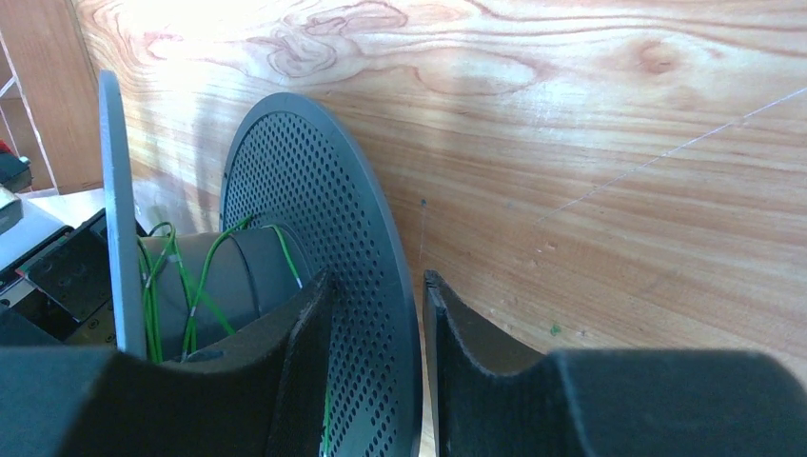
the dark perforated spool left/right of gripper:
left
